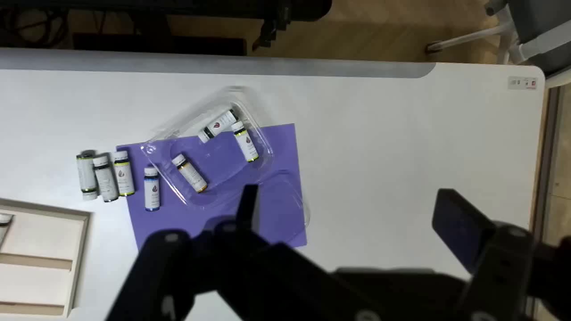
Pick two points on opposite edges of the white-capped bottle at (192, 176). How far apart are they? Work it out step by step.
Real size ~ 7.8 cm
Opposite edges: (175, 156), (204, 190)
Size in the image = sqrt((204 - 175)**2 + (190 - 156)**2) = 45 px
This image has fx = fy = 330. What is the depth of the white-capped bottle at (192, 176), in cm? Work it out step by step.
Depth = focal length * real size / size in the image = 330 * 7.8 / 45 = 57.2 cm
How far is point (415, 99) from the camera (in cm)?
71.9
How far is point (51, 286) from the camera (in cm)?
57.8
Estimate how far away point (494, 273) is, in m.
0.09
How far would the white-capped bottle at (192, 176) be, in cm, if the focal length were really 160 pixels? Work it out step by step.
Depth = focal length * real size / size in the image = 160 * 7.8 / 45 = 27.7 cm
